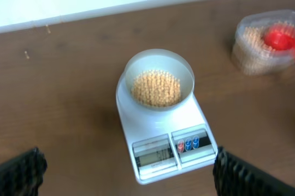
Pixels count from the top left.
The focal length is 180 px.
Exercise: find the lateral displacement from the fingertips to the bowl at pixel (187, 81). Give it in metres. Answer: 0.100 metres to the right.
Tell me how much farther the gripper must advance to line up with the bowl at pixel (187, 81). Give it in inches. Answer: ~8.9 inches.
